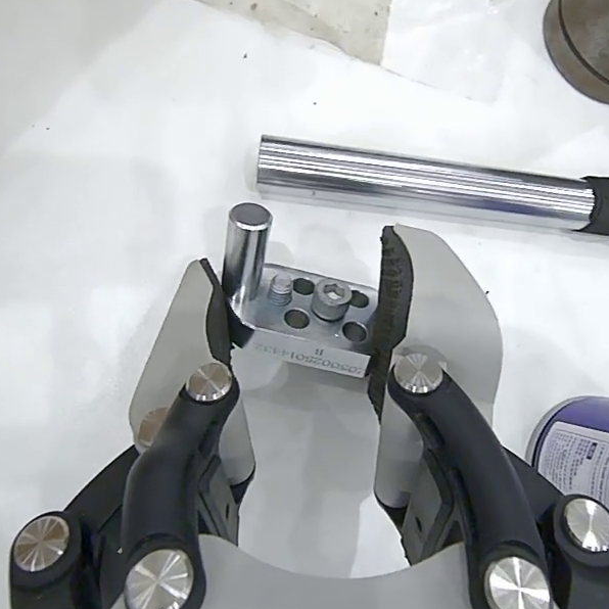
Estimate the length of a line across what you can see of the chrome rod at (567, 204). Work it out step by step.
Physical size ≈ 1.6 cm
Edges: (564, 231), (571, 178)
Size in pixels = √((571 - 564)² + (231 - 178)²) = 53 px
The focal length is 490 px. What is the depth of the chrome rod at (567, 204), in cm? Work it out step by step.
Depth = focal length × physical size / size in pixels = 490 × 1.6 / 53 = 14.8 cm
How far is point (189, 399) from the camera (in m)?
0.083
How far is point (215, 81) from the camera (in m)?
0.149
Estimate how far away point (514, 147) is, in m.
0.164
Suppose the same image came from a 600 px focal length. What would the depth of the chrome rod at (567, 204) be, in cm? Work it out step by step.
Depth = focal length × physical size / size in pixels = 600 × 1.6 / 53 = 18.1 cm
